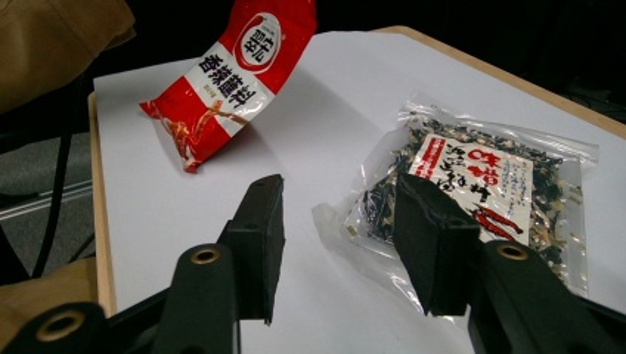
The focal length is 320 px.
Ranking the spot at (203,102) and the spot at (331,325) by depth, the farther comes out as the spot at (203,102).
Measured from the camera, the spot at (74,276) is 13 inches away.
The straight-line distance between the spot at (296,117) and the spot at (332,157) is 3 inches.
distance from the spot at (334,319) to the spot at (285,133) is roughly 8 inches
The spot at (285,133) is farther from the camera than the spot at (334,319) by 6 inches.
